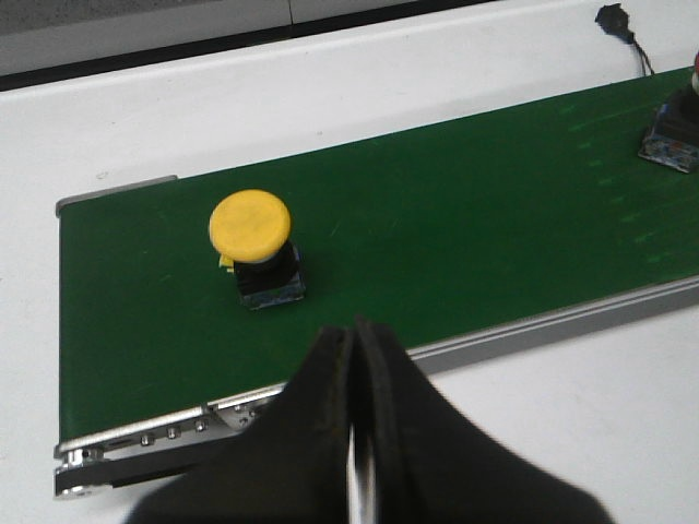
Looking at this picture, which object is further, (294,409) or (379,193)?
(379,193)

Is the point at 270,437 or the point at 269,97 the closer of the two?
the point at 270,437

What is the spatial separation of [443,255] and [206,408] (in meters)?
0.159

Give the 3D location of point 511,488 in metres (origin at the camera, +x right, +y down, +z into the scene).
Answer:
(0.018, 0.029, 0.061)

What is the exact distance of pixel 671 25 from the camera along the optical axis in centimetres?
50.0

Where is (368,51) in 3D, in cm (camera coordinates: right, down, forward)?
(1.7, -17.2, 49.6)

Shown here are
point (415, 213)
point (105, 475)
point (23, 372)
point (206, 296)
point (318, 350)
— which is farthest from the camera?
point (23, 372)

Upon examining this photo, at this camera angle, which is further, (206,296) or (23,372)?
(23,372)

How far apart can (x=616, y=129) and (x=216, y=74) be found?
13.14 inches

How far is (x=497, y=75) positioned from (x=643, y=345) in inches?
9.99

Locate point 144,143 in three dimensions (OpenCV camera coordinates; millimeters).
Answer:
(-173, -79, 453)

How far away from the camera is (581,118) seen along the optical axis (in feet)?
1.199

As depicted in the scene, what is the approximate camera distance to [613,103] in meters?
0.370

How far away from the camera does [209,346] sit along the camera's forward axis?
0.300 metres

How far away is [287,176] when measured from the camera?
0.352 metres

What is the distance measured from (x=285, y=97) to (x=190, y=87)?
8.7cm

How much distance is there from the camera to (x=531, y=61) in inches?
19.04

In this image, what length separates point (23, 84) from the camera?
49.1cm

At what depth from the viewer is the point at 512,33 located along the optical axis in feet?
1.642

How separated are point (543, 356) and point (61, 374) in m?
0.294

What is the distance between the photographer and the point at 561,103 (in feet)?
1.220

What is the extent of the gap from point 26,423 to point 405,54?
16.34 inches

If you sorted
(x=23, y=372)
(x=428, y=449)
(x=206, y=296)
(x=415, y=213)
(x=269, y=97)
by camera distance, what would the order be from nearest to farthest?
(x=428, y=449) < (x=206, y=296) < (x=415, y=213) < (x=23, y=372) < (x=269, y=97)
